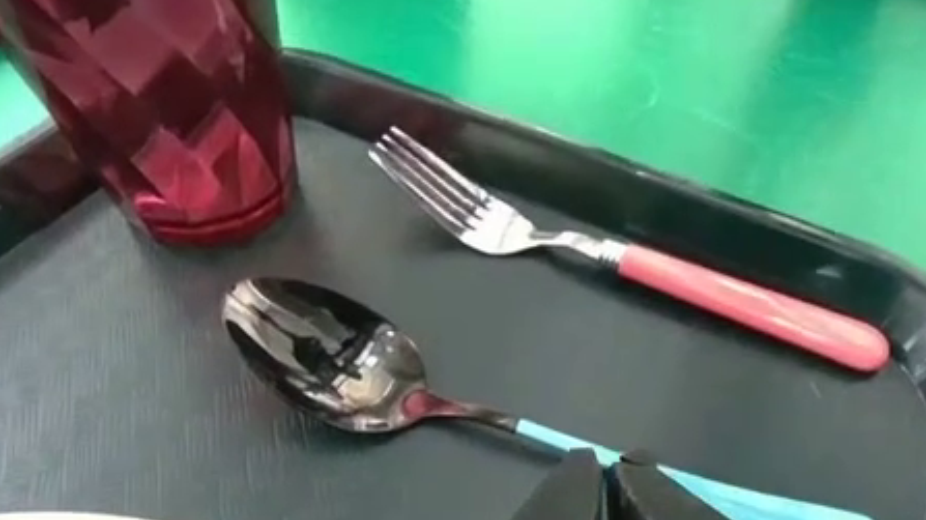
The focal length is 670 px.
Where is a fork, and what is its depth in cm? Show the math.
Position in the image: (460, 206)
Edge pixels: (374, 162), (871, 370)
Apparent size = sqrt((871 - 374)^2 + (370 - 162)^2) = 539 px
Actual size: about 20.6 cm
Distance = focal length * actual size / apparent size = 670 * 20.6 / 539 = 25.6 cm
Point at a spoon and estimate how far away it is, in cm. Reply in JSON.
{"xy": [332, 355], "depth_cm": 20.1}
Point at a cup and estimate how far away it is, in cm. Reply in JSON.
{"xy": [143, 56], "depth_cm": 20.5}
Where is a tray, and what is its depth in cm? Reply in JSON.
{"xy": [69, 396], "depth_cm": 21.6}
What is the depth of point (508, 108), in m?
0.333
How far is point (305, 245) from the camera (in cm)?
26.3
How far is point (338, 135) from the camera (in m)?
0.306
